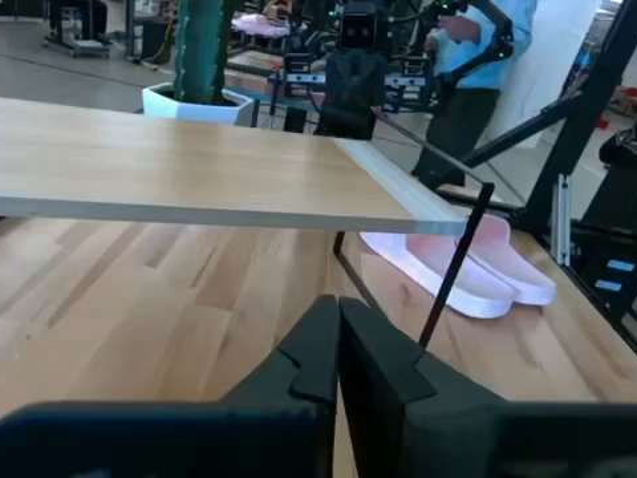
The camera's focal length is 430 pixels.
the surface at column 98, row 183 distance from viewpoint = 0.259 m
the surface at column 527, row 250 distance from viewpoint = 0.708 m
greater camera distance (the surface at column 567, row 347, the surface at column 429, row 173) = the surface at column 429, row 173
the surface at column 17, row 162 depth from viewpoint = 0.261 m
